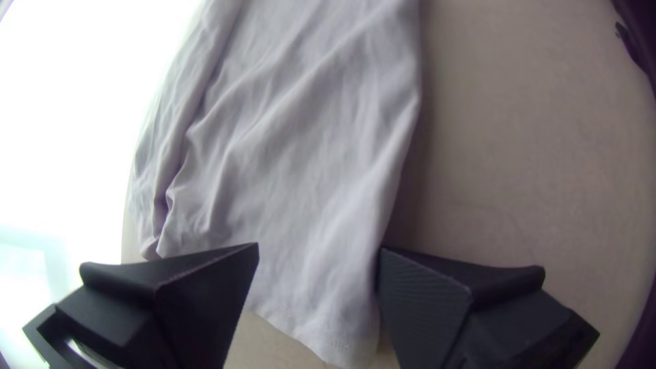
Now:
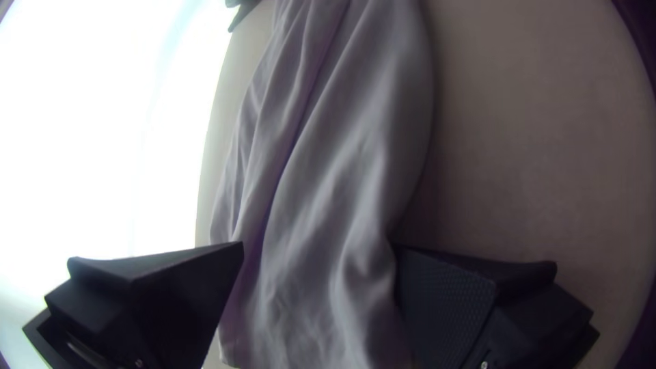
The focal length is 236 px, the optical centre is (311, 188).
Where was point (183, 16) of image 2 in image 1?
out of view
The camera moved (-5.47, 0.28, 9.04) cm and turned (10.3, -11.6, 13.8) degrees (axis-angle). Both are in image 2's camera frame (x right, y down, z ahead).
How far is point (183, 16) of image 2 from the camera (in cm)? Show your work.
Match in image 1: out of view, so can't triangulate
Estimated depth ≈ 48.6 cm
